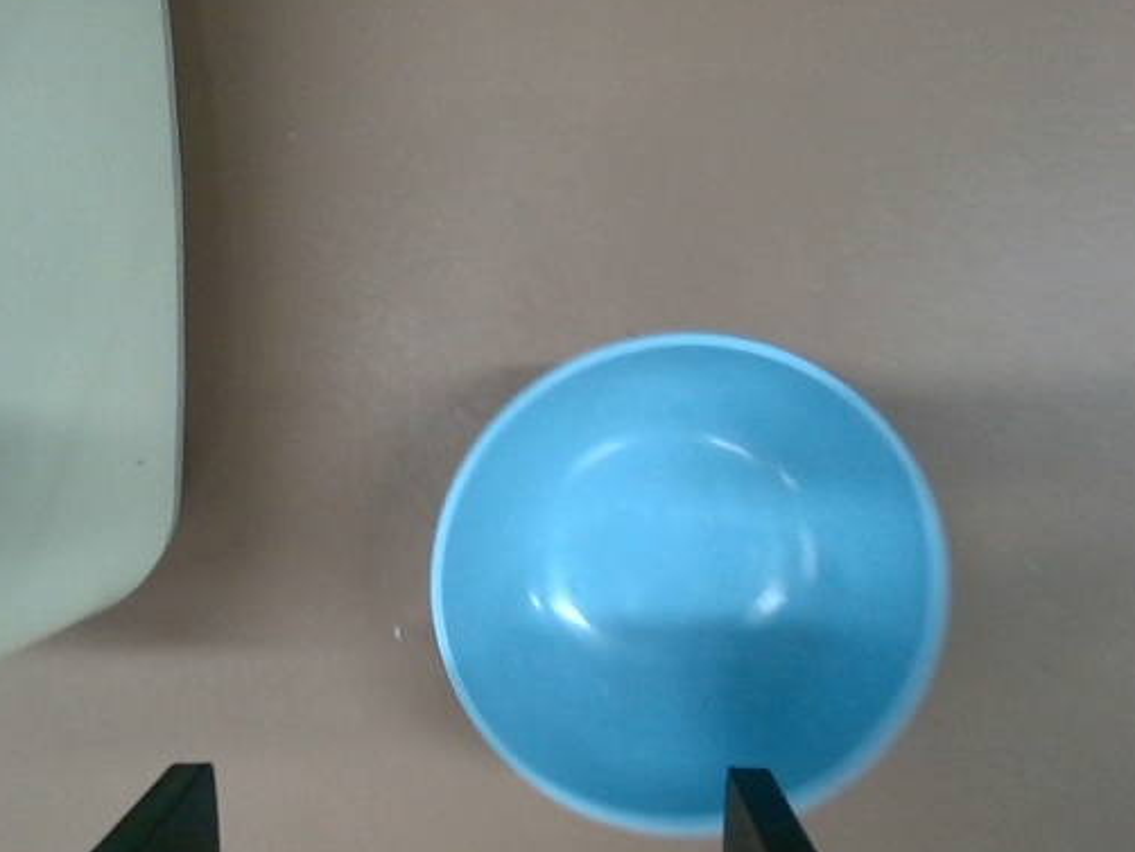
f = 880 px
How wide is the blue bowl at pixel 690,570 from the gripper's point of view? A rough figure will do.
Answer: 13 centimetres.
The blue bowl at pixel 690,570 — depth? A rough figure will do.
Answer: 26 centimetres.
